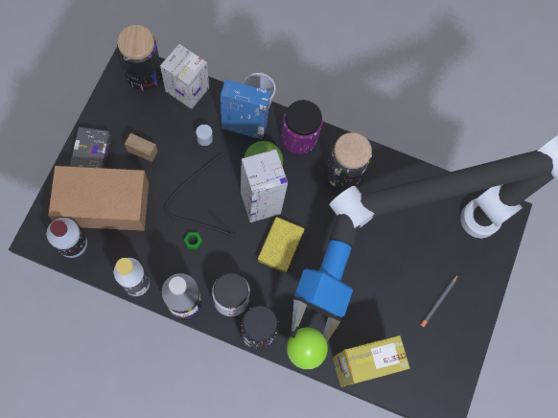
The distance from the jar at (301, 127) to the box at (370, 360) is 1.6 ft.
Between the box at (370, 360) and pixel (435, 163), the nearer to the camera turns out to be the box at (370, 360).
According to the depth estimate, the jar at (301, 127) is 4.7 ft from the camera.
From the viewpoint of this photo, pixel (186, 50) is 4.8 ft away.
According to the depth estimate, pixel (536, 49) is 8.0 ft from the camera.
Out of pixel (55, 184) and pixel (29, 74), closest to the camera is pixel (55, 184).
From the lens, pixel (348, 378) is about 4.3 ft away.
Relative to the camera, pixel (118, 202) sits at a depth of 4.6 ft.
